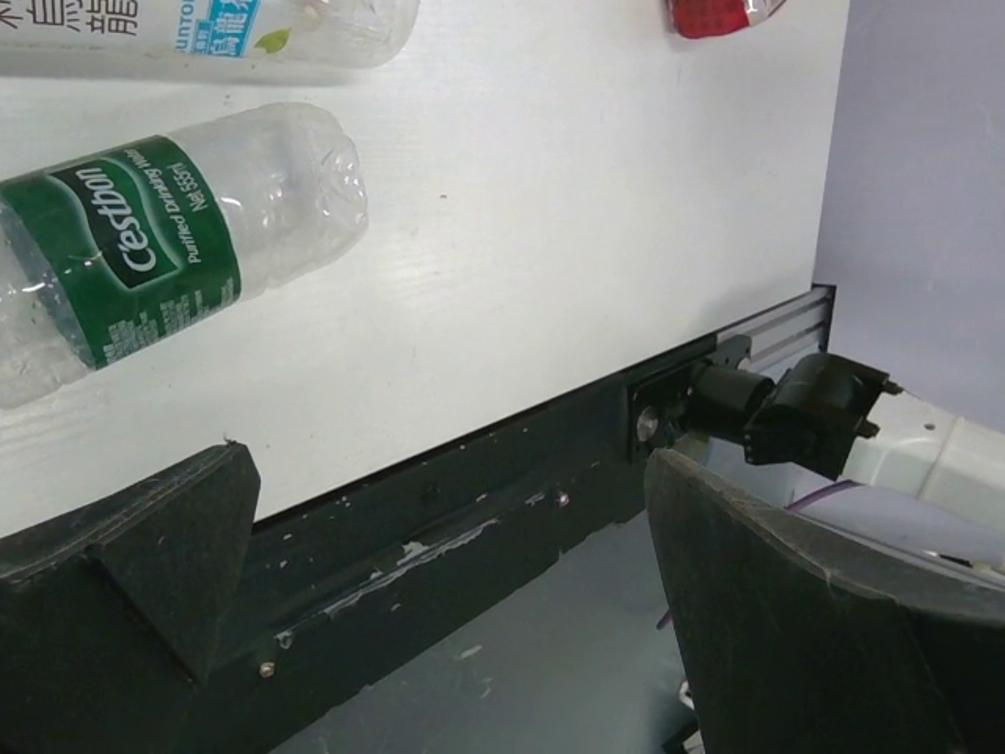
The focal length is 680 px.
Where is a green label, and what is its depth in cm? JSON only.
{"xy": [120, 212], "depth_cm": 21.0}
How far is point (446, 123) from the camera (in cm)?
35.9
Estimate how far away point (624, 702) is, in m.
0.681
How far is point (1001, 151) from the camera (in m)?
0.643
